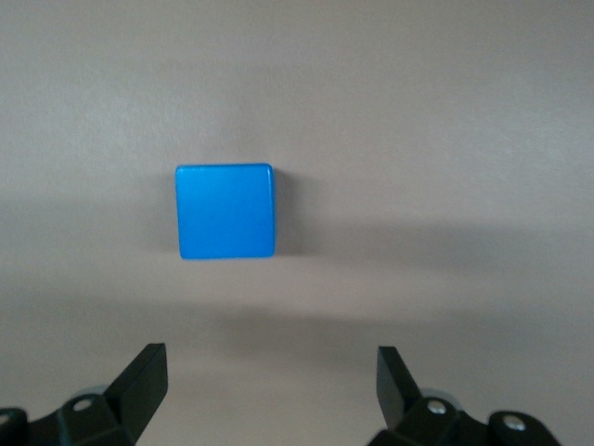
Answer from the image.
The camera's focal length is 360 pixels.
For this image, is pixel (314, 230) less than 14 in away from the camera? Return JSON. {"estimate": true}
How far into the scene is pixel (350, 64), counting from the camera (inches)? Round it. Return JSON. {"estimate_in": 9}
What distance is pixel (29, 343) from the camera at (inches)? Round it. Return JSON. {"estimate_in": 10}
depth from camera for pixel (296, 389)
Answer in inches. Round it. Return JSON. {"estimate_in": 10}
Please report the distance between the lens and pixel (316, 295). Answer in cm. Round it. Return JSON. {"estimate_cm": 24}
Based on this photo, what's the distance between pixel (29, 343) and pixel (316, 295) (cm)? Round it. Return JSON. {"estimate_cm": 20}
